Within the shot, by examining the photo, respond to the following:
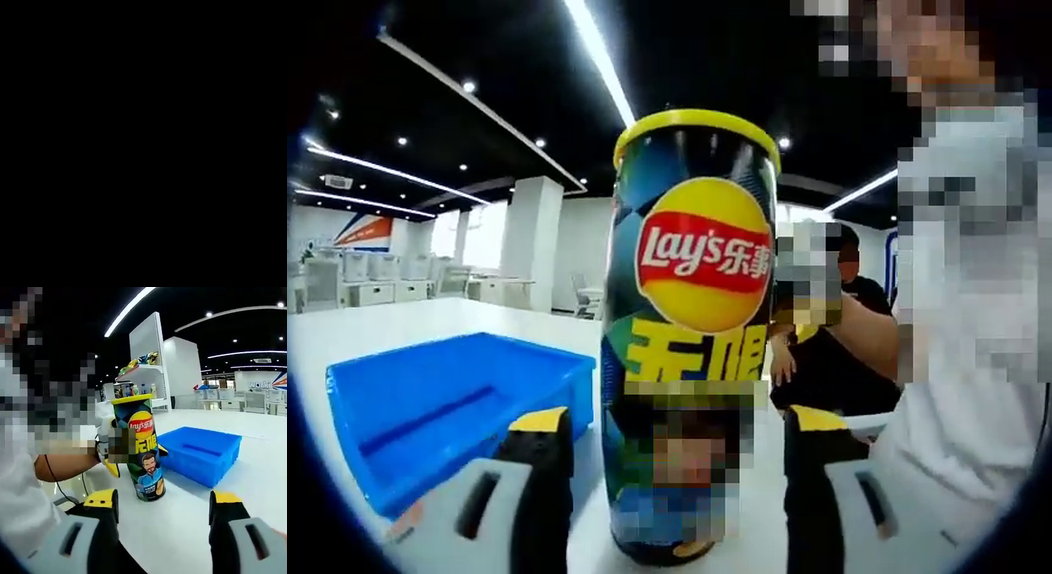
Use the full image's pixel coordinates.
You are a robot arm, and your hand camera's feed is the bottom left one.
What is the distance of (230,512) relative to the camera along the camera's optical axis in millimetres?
55

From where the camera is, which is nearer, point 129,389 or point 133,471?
point 133,471

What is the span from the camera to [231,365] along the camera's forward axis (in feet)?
14.345

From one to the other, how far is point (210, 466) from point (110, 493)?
193 mm

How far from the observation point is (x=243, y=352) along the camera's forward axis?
289.3cm

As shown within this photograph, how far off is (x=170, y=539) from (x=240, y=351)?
5454 millimetres

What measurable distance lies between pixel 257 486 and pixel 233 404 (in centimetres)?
235.7

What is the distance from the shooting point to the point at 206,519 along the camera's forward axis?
0.156 m

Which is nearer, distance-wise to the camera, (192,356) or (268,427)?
(268,427)

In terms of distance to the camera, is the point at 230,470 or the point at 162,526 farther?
the point at 230,470

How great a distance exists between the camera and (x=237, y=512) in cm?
5.1

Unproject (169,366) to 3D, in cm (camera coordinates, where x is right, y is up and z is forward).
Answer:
(59.2, 158.2, 279.9)

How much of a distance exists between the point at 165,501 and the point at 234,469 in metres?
0.200

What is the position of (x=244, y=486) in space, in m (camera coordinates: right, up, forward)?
(0.212, -0.124, 0.189)

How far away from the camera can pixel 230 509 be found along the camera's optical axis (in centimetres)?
5.8

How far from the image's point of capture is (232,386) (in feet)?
16.029

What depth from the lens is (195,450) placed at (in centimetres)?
40.2
